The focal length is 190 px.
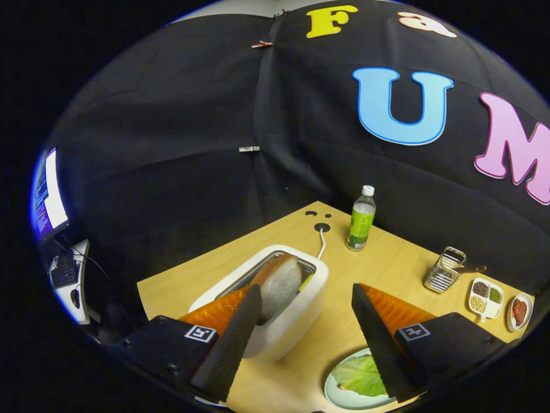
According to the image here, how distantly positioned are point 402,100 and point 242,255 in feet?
2.355

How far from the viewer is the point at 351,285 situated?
1.251 feet

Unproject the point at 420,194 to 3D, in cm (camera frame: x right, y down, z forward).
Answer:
(45.2, -4.9, 46.3)

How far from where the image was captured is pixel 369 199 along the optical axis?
42.9 cm

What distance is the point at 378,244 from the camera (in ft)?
1.689

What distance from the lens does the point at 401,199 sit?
20.59 inches

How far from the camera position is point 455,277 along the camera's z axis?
0.822 feet

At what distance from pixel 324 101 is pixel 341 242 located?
1.961ft

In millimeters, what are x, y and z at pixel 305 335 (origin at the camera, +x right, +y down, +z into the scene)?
(43, 277, 271)

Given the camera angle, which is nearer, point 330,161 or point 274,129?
point 330,161

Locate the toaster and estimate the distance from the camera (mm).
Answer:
(282, 321), 174 mm

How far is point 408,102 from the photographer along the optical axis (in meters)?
0.372

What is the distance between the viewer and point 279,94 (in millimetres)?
728

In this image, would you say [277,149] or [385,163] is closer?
[385,163]

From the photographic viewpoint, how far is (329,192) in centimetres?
75.9

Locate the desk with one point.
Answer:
[294, 378]

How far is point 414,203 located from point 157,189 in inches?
36.15

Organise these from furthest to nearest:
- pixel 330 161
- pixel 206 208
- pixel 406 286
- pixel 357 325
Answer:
pixel 206 208 → pixel 330 161 → pixel 406 286 → pixel 357 325

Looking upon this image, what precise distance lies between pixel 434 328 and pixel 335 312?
1.085 feet

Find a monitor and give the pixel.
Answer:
[48, 195]
